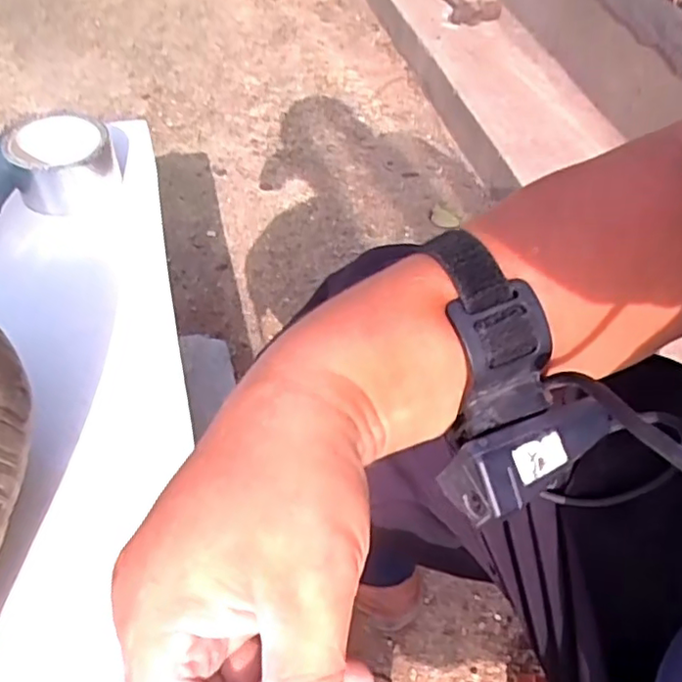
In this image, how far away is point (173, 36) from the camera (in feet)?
5.107

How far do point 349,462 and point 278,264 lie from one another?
2.906 ft

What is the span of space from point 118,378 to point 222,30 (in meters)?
1.405

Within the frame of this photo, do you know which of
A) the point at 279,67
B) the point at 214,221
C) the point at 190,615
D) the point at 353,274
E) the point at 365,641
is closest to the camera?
the point at 190,615

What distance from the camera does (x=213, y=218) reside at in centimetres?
112.5

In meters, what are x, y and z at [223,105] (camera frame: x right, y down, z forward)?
(-0.254, -0.509, 1.382)

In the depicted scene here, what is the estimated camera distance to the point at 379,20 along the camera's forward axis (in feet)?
5.606

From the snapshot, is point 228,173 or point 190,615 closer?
point 190,615

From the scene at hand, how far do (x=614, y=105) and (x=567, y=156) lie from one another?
0.118 metres

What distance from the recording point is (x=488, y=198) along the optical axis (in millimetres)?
1214

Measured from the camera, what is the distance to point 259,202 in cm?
116.0

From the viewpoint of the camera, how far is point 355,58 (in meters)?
1.535

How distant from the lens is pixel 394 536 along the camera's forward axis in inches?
18.94

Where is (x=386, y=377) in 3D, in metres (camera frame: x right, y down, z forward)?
(0.016, 0.013, 0.223)

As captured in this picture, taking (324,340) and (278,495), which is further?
(324,340)

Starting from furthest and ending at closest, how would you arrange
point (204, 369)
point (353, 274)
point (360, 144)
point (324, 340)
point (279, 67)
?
point (279, 67), point (360, 144), point (204, 369), point (353, 274), point (324, 340)

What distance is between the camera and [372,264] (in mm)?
437

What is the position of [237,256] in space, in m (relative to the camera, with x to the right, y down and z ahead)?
(-0.176, -0.142, 1.070)

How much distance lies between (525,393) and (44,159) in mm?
522

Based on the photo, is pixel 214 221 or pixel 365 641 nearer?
pixel 365 641

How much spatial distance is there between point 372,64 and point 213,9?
48.7 cm

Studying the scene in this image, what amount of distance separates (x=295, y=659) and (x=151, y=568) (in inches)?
1.94

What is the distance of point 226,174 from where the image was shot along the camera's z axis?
1.219 m
